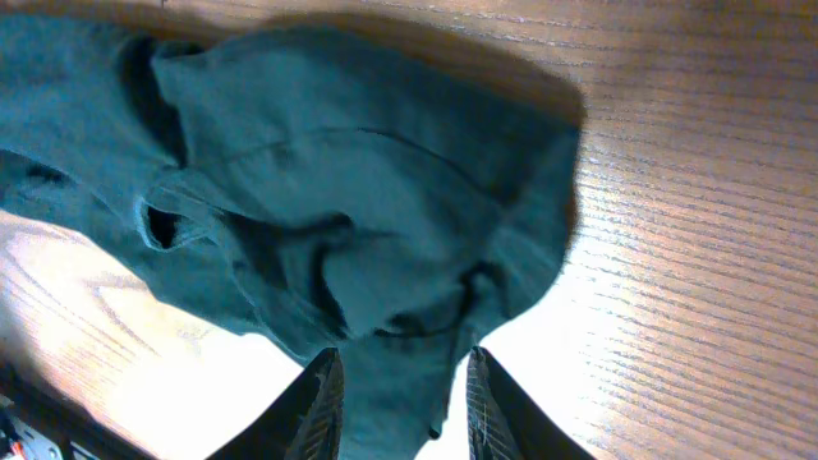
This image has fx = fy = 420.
Q1. how far ahead of the gripper tips is the garment seen at 322,191 along its axis
No need to be exact. Tell me briefly.
A1. Still 8 cm.

Q2. How much up-down offset separates the garment seen at 322,191 from the TCP's approach line in the tool frame? No need to be exact. Answer in a sentence.
A2. That's 2 cm up, gripper frame.

Q3. lateral delta fingertips to the garment seen at 322,191
No need to be exact. Answer in a sentence.
A3. It's 3 cm left.

